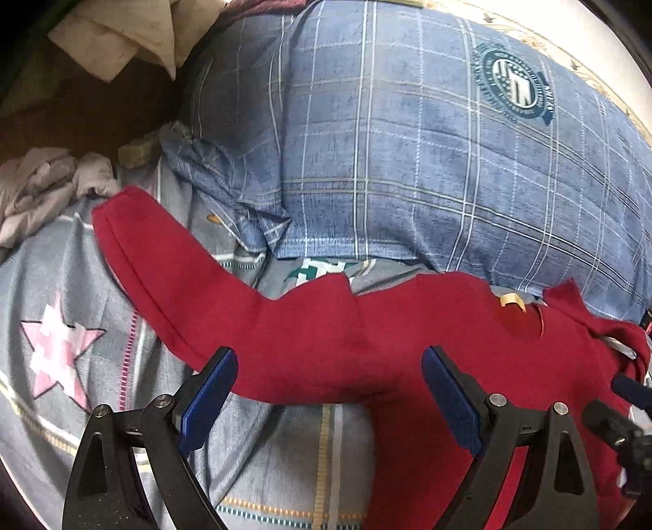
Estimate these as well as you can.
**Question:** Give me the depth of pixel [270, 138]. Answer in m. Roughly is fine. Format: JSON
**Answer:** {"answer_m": 0.34}

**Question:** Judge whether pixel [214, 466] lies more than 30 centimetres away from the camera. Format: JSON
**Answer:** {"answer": false}

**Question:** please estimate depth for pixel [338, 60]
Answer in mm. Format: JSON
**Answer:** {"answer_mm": 288}

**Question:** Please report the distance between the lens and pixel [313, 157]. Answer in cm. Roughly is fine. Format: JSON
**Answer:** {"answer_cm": 37}

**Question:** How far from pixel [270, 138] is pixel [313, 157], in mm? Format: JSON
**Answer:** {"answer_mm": 74}

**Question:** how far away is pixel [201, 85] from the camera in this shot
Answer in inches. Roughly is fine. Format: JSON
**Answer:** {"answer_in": 13}

